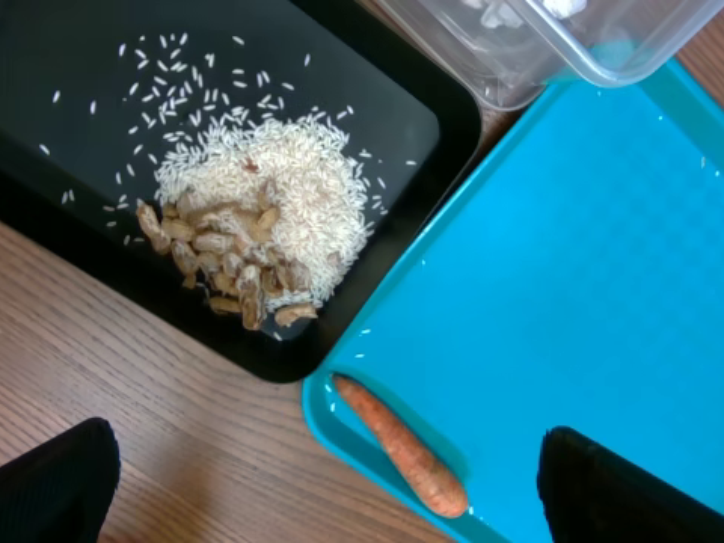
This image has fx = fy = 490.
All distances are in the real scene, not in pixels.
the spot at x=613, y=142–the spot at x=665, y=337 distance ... 5.3in
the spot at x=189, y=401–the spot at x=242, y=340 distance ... 2.3in
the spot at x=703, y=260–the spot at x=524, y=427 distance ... 6.2in
